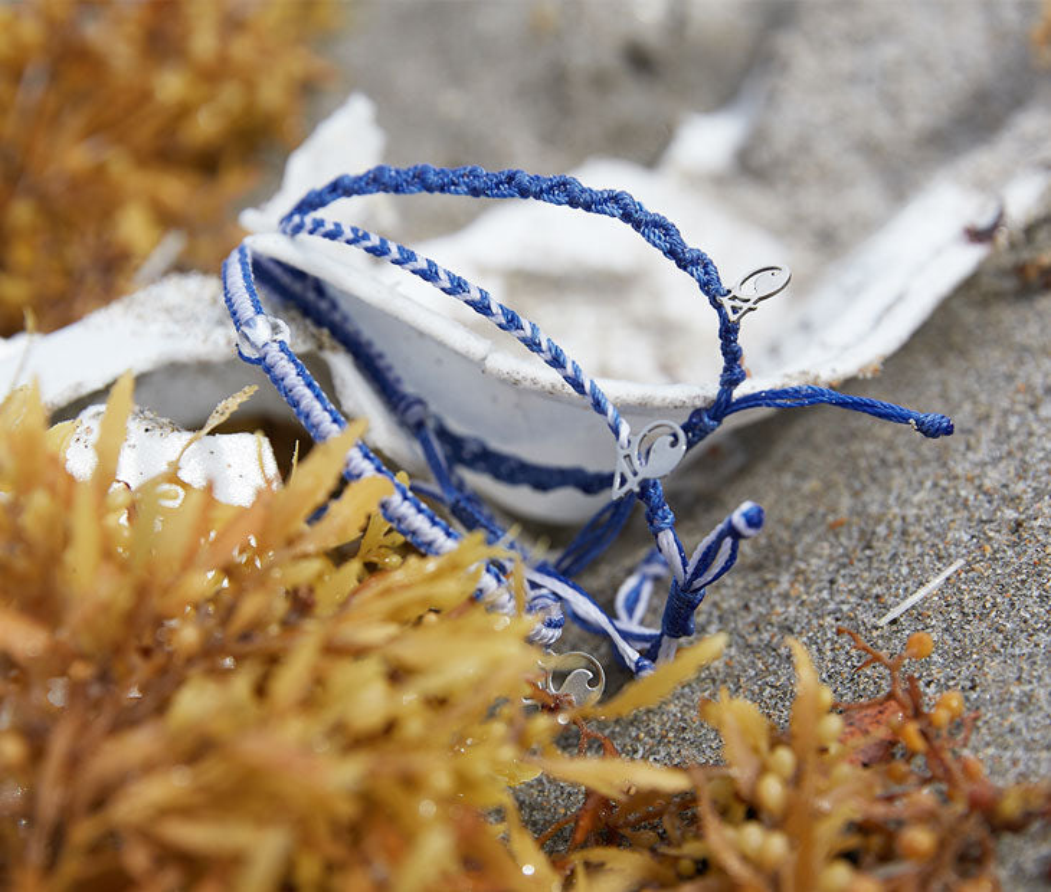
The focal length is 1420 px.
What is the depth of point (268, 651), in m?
0.162
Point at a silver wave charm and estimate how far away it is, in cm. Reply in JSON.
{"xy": [648, 456], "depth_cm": 19.6}
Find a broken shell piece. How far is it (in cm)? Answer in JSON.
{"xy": [166, 446], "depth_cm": 20.2}
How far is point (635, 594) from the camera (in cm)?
22.3
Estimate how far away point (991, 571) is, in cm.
19.7
